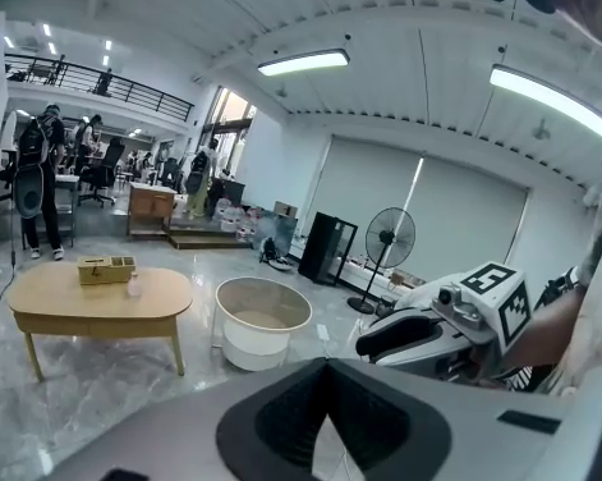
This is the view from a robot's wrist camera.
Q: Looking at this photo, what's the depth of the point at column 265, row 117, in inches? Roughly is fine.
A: About 181in
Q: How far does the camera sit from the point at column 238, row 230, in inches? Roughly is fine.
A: About 150in
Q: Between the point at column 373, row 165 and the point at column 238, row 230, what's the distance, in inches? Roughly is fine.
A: About 112in
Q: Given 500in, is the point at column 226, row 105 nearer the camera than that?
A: Yes
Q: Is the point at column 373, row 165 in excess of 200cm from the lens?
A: Yes
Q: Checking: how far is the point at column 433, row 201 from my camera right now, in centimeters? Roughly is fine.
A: About 270cm
